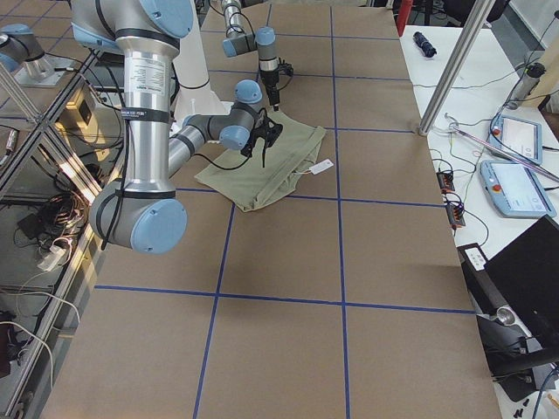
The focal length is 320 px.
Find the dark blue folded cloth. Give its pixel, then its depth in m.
(421, 41), 2.028 m
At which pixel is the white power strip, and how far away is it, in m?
(46, 263), 1.832 m
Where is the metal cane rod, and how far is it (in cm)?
(499, 148), 147.7 cm
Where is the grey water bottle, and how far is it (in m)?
(534, 71), 1.565 m
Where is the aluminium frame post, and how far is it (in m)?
(480, 13), 1.013 m
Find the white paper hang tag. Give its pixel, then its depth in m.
(321, 166), 1.328 m
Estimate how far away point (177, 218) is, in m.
0.66
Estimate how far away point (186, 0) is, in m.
0.61
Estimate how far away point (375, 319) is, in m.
0.98
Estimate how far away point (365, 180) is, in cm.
129.1
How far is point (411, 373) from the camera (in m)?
0.89
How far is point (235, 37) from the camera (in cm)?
136.8
